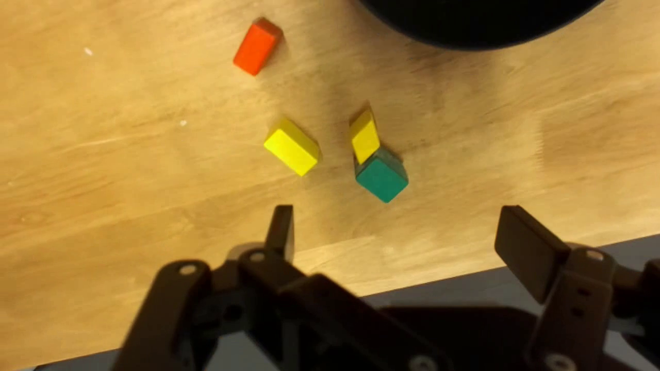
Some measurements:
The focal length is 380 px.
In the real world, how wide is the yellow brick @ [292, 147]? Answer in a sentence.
The span of the yellow brick @ [292, 147] from edge to edge is 39 mm.

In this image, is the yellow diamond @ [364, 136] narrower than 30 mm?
Yes.

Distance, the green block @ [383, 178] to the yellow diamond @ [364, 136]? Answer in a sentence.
distance from the green block @ [383, 178] to the yellow diamond @ [364, 136] is roughly 34 mm

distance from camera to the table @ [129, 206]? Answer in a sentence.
The estimated depth of the table @ [129, 206] from the camera is 325 mm.

